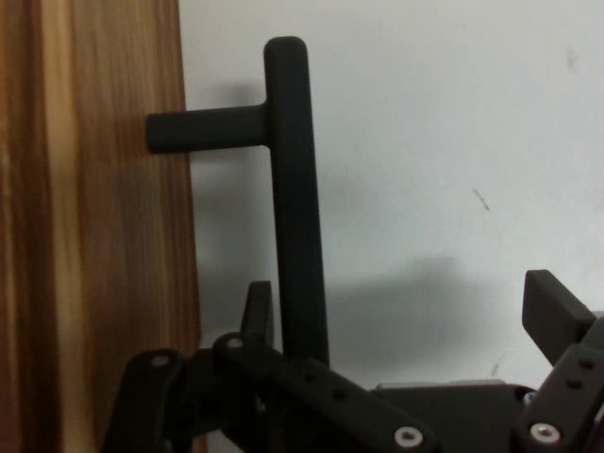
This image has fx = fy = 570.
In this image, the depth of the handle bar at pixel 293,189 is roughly nineteen centimetres.
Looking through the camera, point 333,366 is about twenty-four centimetres away.
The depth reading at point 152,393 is twelve centimetres.
